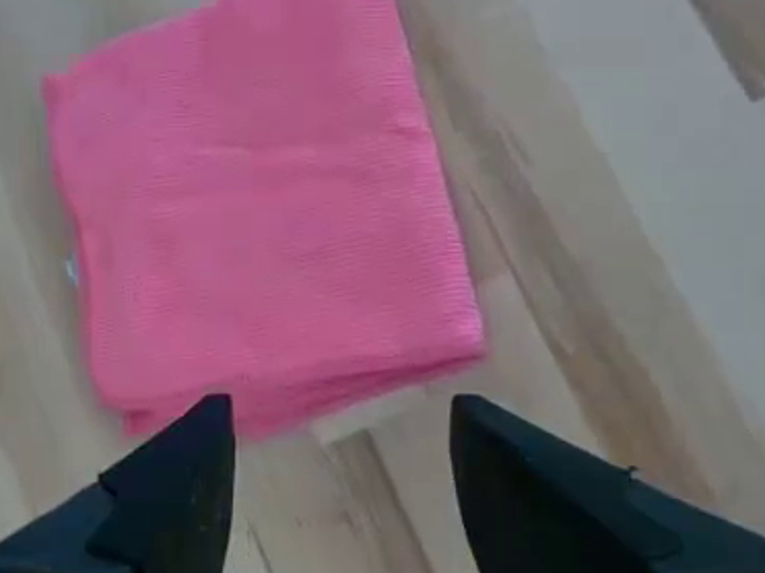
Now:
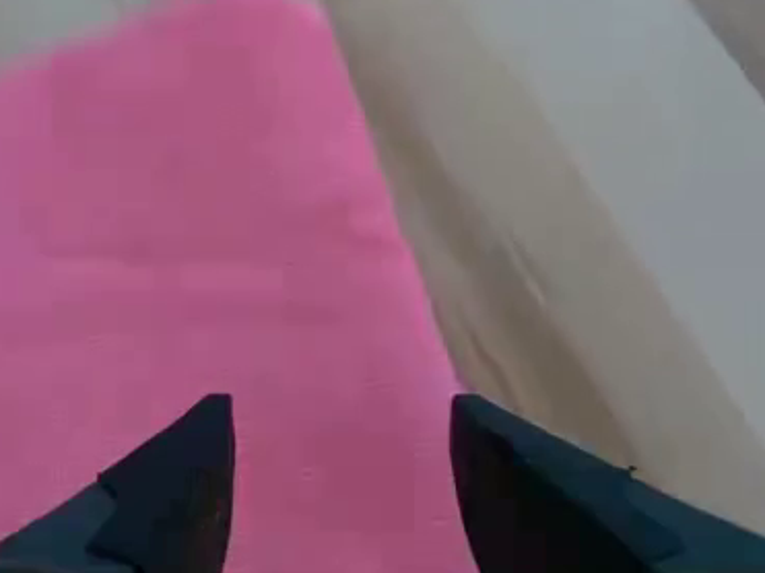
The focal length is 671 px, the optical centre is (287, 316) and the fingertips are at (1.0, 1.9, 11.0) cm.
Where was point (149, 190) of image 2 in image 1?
[263, 100]
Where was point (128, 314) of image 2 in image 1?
[249, 179]
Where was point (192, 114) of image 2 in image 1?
[293, 48]
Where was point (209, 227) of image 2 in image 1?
[301, 123]
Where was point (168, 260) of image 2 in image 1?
[276, 147]
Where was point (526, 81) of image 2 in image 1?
[528, 14]
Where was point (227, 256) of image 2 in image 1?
[312, 141]
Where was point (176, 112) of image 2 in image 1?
[282, 47]
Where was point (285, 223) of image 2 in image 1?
[350, 119]
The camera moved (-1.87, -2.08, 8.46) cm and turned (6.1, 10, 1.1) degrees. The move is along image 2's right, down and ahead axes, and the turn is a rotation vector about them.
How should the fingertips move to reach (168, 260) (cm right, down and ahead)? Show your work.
Match in image 1: (276, 147)
Lens distortion: small
Corrected for the turn = (276, 147) rotated by (-6.1, -10, -1.1) degrees = (156, 220)
Disparity in y = 220 − 260 = -40 px
Pixels from centre = 220 − 316 = -96 px
Depth = (focal length × move down − pixels from centre × move ahead) ÷ disparity = (671 × (-2.08) − (-96) × 8.46) ÷ (-40) = (-1395.68 − (-812.16)) ÷ (-40) = -583.52 ÷ (-40) = 14.6 cm
Right of the camera = (x − centre x) × depth ÷ focal length = (168 − 287) × 14.6 ÷ 671 = -2.6 cm
Down from the camera = (y − centre y) × depth ÷ focal length = (260 − 316) × 14.6 ÷ 671 = -1.2 cm
From the fingertips = (right, down, depth) − fingertips = (-2.6, -1.2, 14.6) − (1.0, 1.9, 11.0) = (-3.6, -3.1, 3.6) cm
If I closed now, would that point be between the fingertips? no
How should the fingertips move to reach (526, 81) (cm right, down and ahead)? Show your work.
Match in image 1: (528, 14)
Lens distortion: small
Corrected for the turn = (528, 14) rotated by (-6.1, -10, -1.1) degrees = (391, 104)
Disparity in x = 391 − 526 = -135 px
Pixels from centre = 391 − 287 = 104 px
Depth = (focal length × move right − pixels from centre × move ahead) ÷ disparity = (671 × (-1.87) − 104 × 8.46) ÷ (-135) = (-1254.77 − 879.84) ÷ (-135) = -2134.61 ÷ (-135) = 15.8 cm
Right of the camera = (x − centre x) × depth ÷ focal length = (526 − 287) × 15.8 ÷ 671 = 5.6 cm
Down from the camera = (y − centre y) × depth ÷ focal length = (81 − 316) × 15.8 ÷ 671 = -5.5 cm
From the fingertips = (right, down, depth) − fingertips = (5.6, -5.5, 15.8) − (1.0, 1.9, 11.0) = (4.6, -7.4, 4.8) cm
If I closed now, would that point be between the fingertips? no
